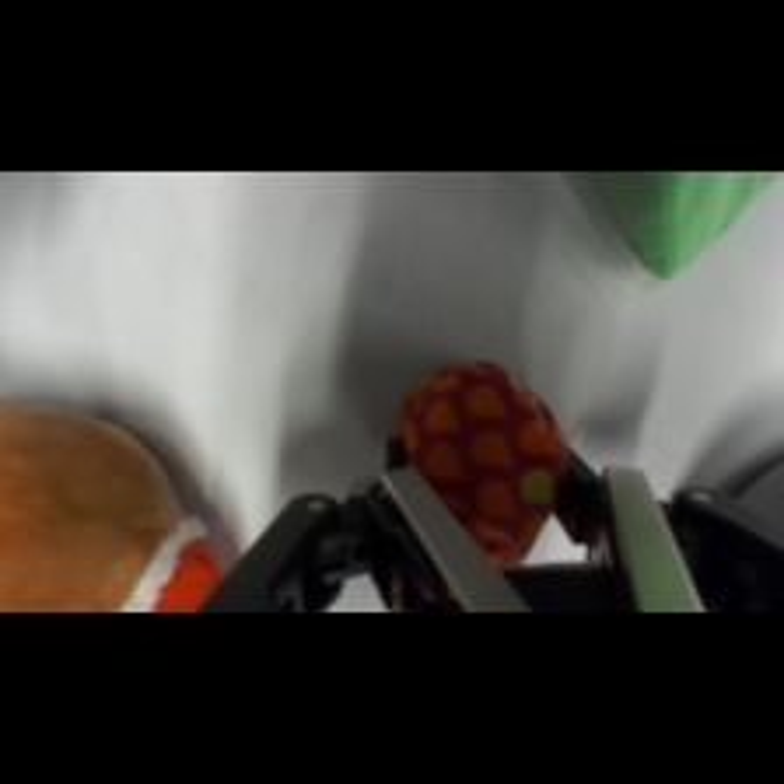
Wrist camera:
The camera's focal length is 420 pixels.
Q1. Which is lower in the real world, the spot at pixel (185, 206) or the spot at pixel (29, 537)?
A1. the spot at pixel (185, 206)

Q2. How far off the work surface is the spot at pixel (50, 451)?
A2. roughly 4.3 cm

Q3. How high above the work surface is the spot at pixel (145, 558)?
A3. roughly 4.5 cm

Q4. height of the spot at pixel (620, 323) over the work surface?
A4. roughly 0.0 cm

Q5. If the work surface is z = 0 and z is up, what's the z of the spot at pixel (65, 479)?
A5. roughly 4.6 cm

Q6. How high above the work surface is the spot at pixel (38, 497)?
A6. roughly 5.3 cm

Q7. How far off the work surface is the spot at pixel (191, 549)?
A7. roughly 3.4 cm

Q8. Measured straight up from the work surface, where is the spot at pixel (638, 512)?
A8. roughly 8.0 cm

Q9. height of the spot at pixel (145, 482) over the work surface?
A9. roughly 2.9 cm

